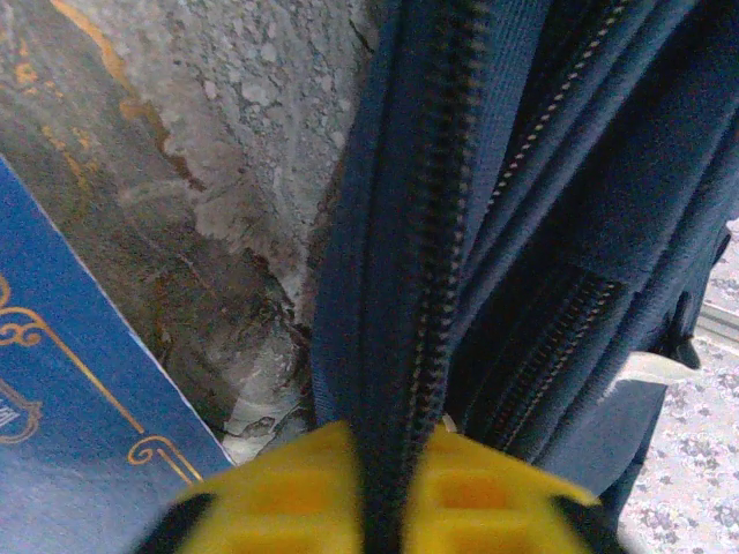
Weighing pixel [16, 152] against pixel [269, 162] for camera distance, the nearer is pixel [16, 152].
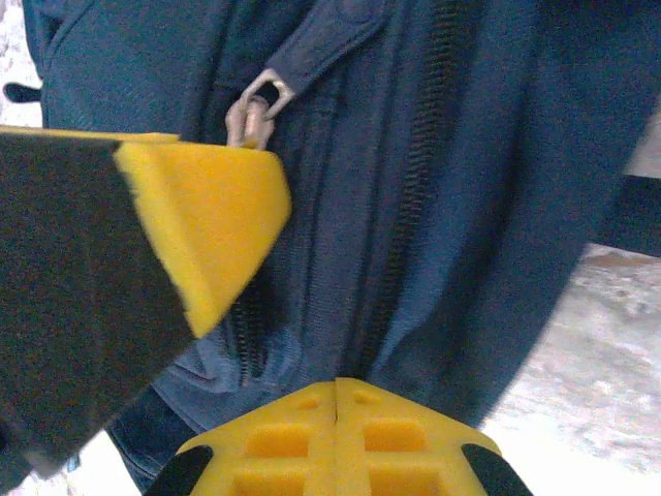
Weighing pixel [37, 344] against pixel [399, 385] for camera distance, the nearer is pixel [37, 344].
